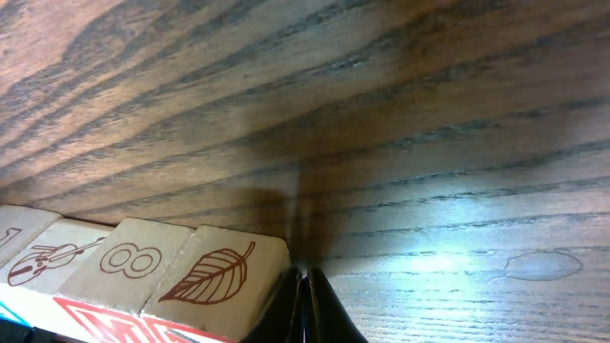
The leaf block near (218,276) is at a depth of 81 millimetres.
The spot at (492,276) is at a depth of 80 millimetres.
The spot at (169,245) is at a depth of 94 millimetres.
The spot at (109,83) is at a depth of 73 millimetres.
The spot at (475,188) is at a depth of 65 millimetres.
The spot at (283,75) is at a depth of 61 millimetres.
